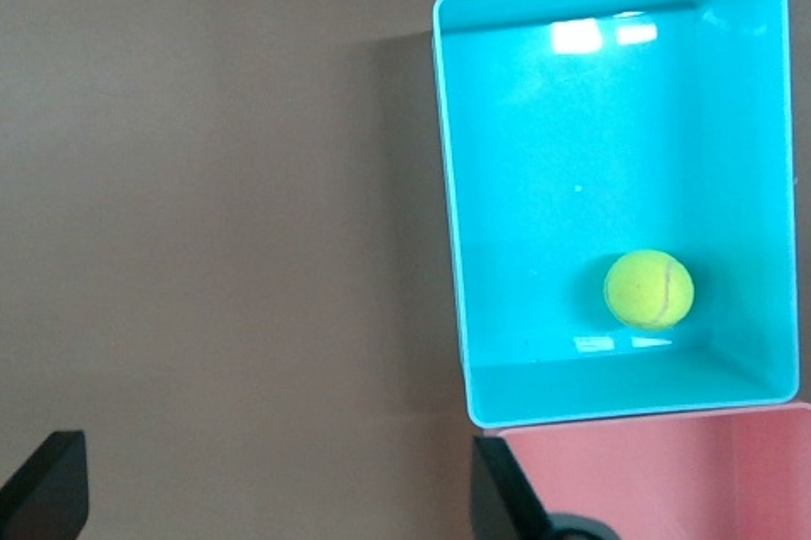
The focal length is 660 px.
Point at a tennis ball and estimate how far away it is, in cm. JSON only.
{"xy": [649, 285], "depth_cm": 52.9}
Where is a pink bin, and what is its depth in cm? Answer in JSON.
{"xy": [720, 481], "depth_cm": 58.8}
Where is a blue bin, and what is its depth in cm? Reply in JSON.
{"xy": [615, 104], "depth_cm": 56.5}
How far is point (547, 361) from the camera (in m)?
0.590
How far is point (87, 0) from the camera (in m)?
0.574
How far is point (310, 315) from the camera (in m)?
0.593
